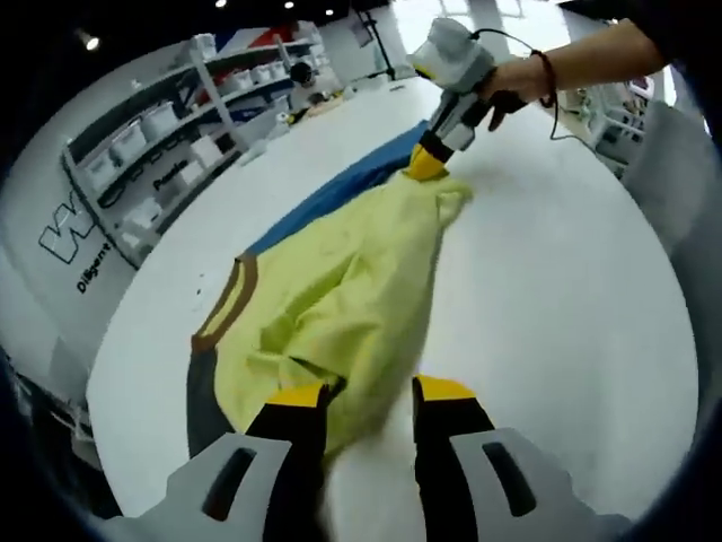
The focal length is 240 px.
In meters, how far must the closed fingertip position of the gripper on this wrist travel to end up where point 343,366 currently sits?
0.017

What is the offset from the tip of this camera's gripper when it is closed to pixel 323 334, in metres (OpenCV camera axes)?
(-0.022, -0.013, 0.011)

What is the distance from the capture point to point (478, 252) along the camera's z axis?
0.180 meters

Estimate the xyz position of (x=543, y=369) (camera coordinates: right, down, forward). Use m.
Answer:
(0.108, 0.060, 0.107)

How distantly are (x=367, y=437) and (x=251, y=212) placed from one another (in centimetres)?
40.0

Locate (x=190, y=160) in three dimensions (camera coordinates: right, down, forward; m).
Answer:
(-1.742, -1.087, 1.718)

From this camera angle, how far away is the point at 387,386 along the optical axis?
0.135 m

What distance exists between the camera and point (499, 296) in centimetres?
15.0

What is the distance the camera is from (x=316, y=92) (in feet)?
4.015

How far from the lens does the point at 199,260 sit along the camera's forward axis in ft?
1.162

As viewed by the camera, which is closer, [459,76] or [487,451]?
[487,451]

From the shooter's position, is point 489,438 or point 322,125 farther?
point 322,125

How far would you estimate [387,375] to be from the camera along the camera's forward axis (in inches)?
5.51

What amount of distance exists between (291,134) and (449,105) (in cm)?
80.8

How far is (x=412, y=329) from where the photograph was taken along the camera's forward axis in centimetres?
15.6

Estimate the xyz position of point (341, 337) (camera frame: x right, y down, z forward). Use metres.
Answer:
(-0.014, 0.039, 0.136)

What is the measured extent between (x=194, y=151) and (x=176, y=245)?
1.860 m

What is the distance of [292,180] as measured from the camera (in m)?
0.425

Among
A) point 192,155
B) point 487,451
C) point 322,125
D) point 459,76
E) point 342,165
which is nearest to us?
point 487,451

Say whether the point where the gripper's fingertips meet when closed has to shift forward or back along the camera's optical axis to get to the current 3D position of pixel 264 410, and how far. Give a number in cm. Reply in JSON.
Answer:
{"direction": "back", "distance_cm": 4.9}

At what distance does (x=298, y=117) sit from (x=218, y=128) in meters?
2.075

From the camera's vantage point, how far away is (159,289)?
1.177 ft

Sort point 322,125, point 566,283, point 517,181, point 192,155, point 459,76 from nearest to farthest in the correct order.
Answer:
point 566,283, point 459,76, point 517,181, point 322,125, point 192,155

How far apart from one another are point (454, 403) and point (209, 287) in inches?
12.81

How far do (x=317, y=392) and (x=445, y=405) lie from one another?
0.054m

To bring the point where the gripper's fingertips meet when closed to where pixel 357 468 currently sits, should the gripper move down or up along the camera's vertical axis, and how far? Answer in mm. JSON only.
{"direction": "down", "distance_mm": 62}
